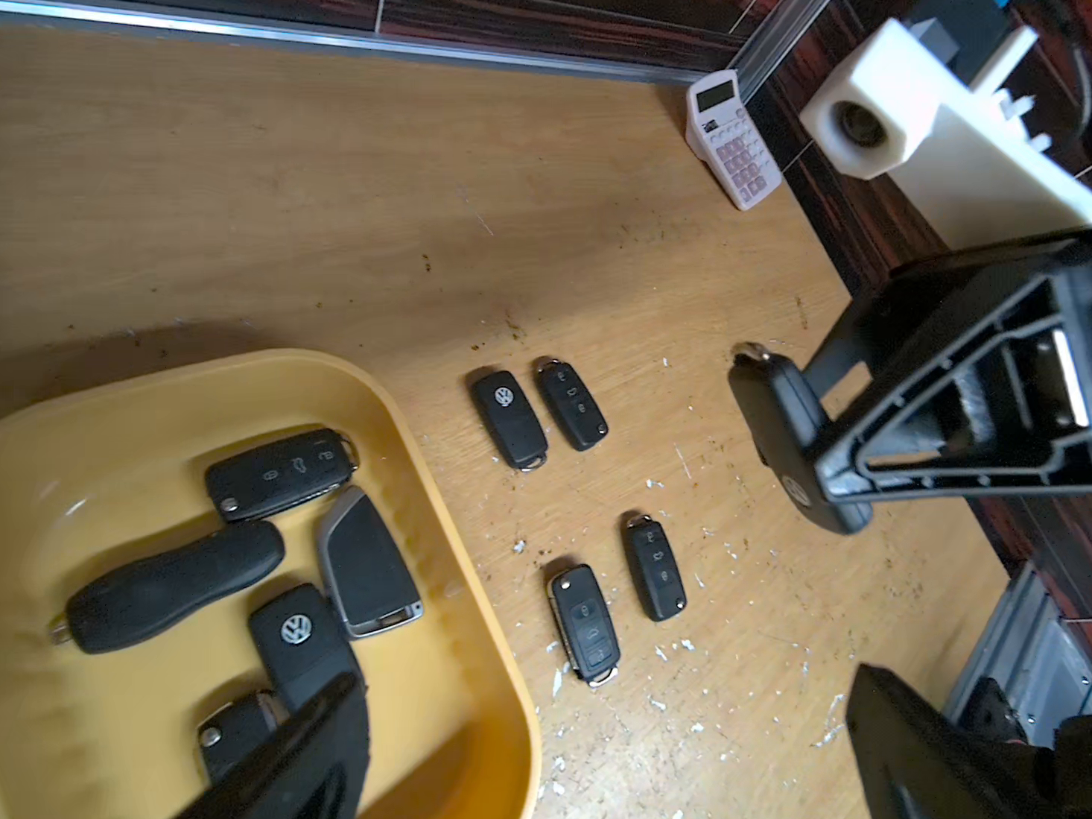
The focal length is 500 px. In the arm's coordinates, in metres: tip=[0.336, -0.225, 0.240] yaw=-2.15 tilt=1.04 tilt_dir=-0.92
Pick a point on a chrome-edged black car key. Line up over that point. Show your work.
Chrome-edged black car key: pixel (647, 545)
Spot straight below the gripper: (394, 692)
Gap right in the picture ≈ 0.159 m
Gap up in the picture ≈ 0.089 m
Picture right, in the arm's axes = (cos(yaw), sin(yaw)) = (cos(-2.15), sin(-2.15)) = (-0.547, -0.837)
Picture up, in the arm's axes = (-sin(yaw), cos(yaw)) = (0.837, -0.547)
Move = gap right × picture right + gap up × picture up = 0.159 × (-0.547, -0.837) + 0.089 × (0.837, -0.547) = (-0.012, -0.182) m
New position = tip + move = (0.336, -0.225) + (-0.012, -0.182) = (0.324, -0.407) m
Length of the move = √((-0.012)² + (-0.182)²) = 0.182 m
Already lined up (within 0.02 m)? 0.182 ≥ 0.02, so no
